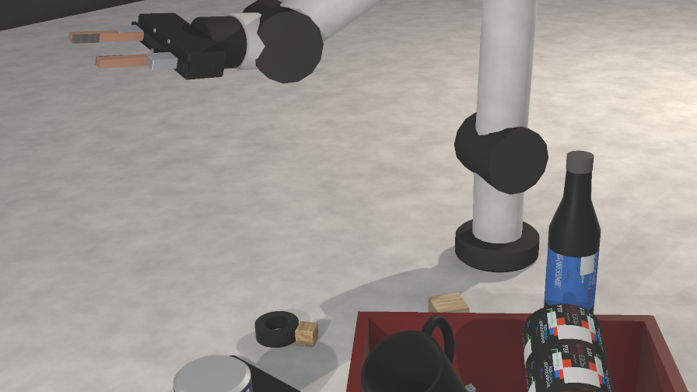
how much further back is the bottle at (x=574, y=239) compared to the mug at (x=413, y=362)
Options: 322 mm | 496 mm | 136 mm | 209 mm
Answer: 209 mm
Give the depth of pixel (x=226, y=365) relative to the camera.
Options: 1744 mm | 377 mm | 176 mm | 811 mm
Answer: 811 mm
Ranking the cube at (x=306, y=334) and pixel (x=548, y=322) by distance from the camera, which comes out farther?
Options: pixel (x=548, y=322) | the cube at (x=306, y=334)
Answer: the cube at (x=306, y=334)
